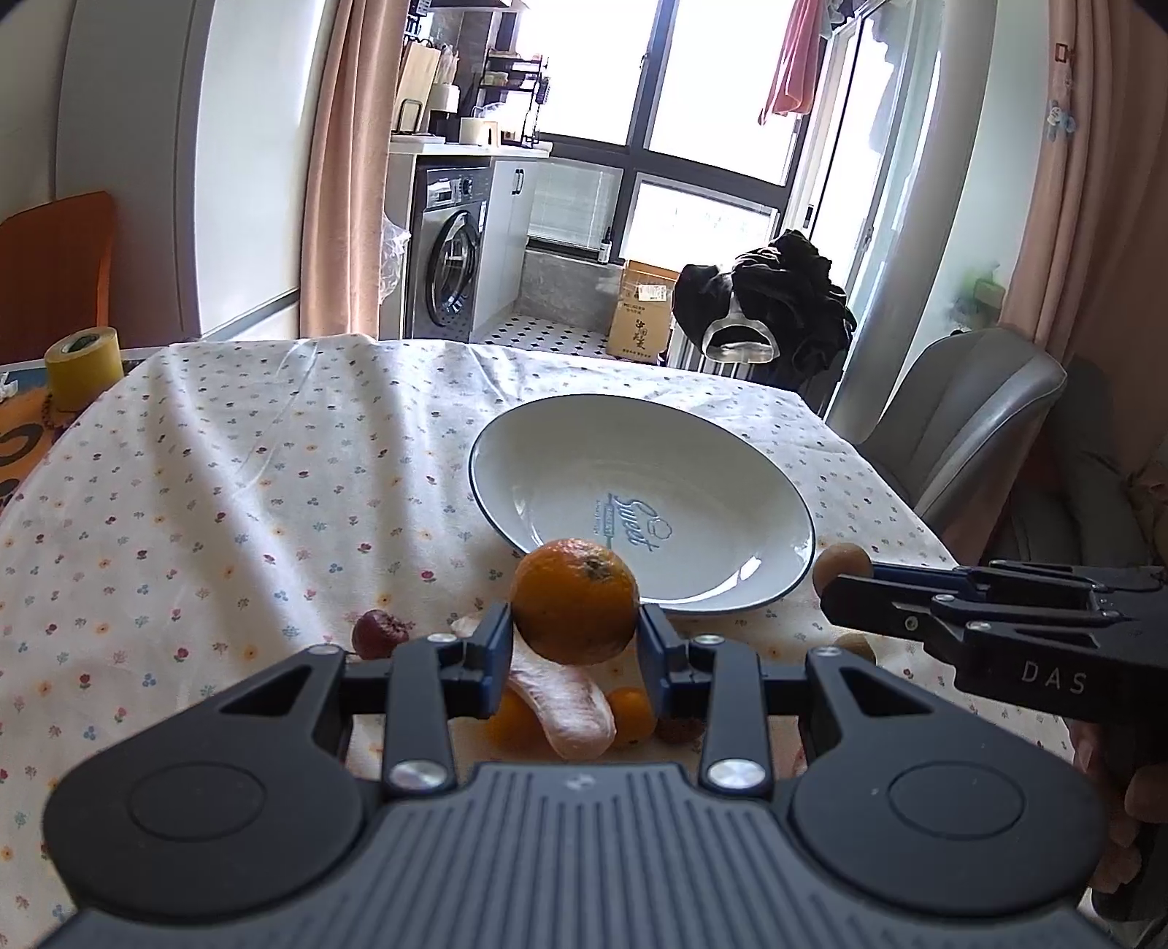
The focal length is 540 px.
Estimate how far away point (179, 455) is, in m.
0.291
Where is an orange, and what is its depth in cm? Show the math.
Position in the image: (574, 594)
Opposite edges: (511, 602), (639, 602)
Span in pixels = 639 - 511 = 128 px
True span ≈ 3.4 cm
Distance from the camera = focal length · true span / span in pixels = 540 · 3.4 / 128 = 14.3 cm
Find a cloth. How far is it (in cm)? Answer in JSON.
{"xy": [241, 498], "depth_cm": 27.4}
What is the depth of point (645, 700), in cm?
21.3
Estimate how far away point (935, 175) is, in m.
0.923
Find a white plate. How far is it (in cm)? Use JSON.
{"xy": [712, 528], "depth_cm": 34.3}
